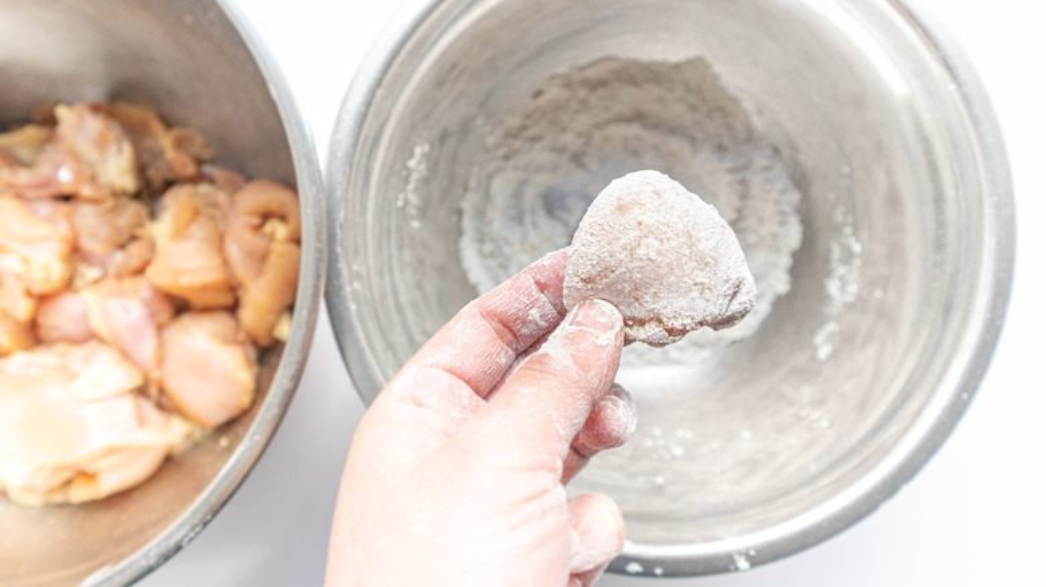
what depth is the raw chicken piece at (659,260) at
[cm] About 31.6 centimeters.
How much is the width of the raw chicken piece at (659,260) (cm)? My estimate is 5.4 centimeters.
